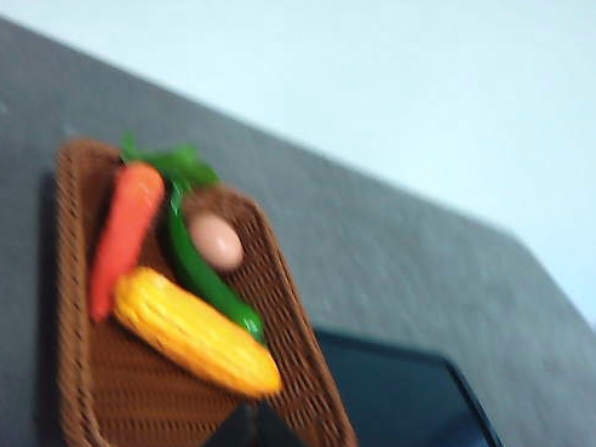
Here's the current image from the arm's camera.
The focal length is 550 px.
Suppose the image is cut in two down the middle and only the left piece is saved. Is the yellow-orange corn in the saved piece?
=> Yes.
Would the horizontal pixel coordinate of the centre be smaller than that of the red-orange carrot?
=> No.
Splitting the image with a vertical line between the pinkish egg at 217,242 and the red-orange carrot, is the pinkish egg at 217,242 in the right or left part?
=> Right.
